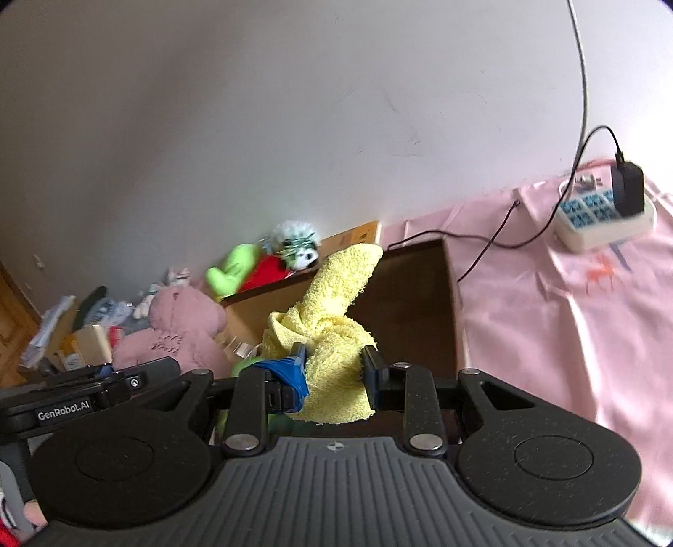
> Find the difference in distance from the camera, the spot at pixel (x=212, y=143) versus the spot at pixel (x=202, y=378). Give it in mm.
492
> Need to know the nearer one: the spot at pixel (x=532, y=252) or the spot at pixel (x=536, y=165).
spot at pixel (x=532, y=252)
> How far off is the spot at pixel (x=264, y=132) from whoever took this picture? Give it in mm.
545
